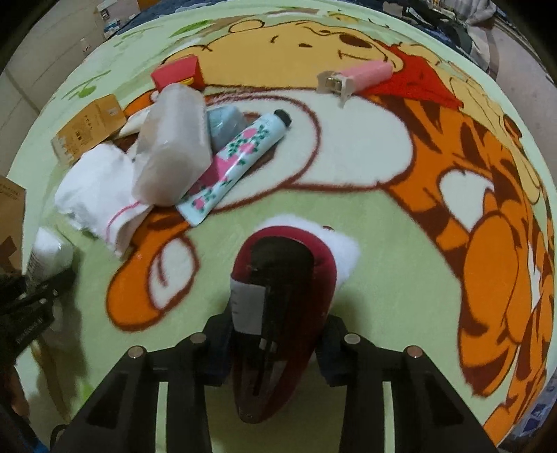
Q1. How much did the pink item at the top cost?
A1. Can't tell from a photo.

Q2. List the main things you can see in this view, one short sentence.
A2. There's a dark red and black item between the gripper fingers, a patterned tube, a pink clip-like item, a whitish translucent item, a crumpled white piece, a pale blue item, and small tan and red blocks on a cartoon-printed surface.

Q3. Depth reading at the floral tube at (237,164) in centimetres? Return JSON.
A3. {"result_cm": 14.1}

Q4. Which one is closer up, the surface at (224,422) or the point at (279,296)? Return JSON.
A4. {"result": "point at (279,296)"}

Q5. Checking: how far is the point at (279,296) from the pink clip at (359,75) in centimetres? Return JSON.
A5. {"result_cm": 20.7}

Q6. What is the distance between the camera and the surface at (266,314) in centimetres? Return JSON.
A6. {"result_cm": 6.9}

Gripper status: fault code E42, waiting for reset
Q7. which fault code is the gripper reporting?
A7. The gripper is reporting fault code E42.

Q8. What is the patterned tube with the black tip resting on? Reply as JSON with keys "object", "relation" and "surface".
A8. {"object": "patterned tube with black tip", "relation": "on", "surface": "cartoon-printed green surface"}

